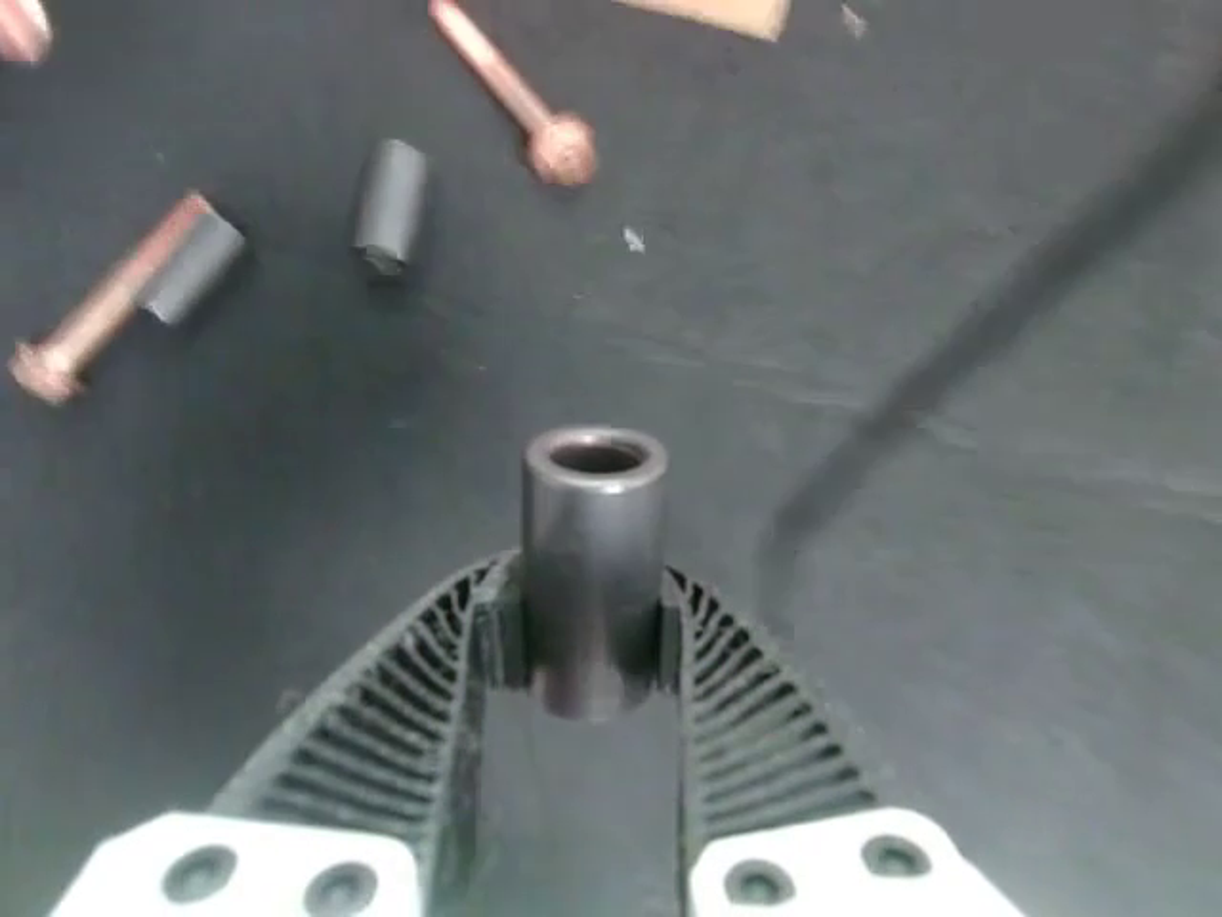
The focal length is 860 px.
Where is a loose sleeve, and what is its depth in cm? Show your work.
Position in the image: (392, 209)
Opposite edges: (378, 273), (404, 142)
Span in pixels = √((404 − 378)² + (273 − 142)²) = 134 px
Real span ≈ 4.0 cm
Depth = focal length × real span / span in pixels = 860 × 4.0 / 134 = 25.7 cm
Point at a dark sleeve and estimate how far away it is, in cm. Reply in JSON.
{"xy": [596, 505], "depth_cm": 10.8}
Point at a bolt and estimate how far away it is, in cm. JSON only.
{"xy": [512, 92], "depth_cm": 26.9}
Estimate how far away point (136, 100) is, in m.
0.279
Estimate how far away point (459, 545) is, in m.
0.250
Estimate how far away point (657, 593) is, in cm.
12.1
